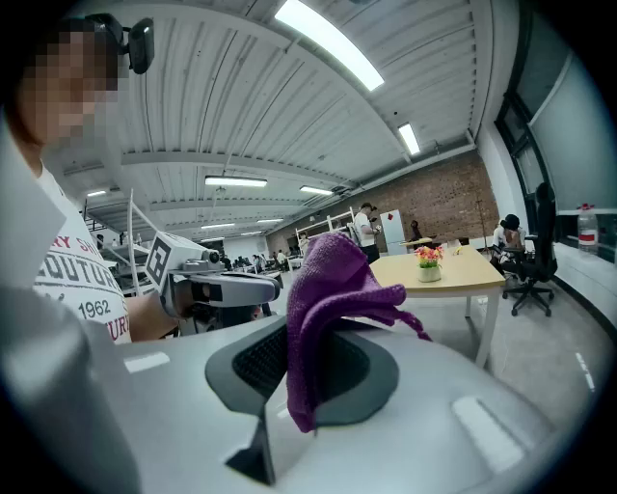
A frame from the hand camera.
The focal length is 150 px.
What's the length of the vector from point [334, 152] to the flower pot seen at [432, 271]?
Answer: I'd say 318 centimetres.
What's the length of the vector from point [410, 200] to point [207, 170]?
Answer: I'd say 532 centimetres.
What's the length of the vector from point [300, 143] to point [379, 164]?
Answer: I'd say 268 centimetres.
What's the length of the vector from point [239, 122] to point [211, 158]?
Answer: I'd say 85 centimetres.
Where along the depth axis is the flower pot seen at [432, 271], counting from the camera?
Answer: 66 centimetres or so.
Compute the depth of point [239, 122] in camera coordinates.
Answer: Roughly 162 centimetres from the viewpoint.
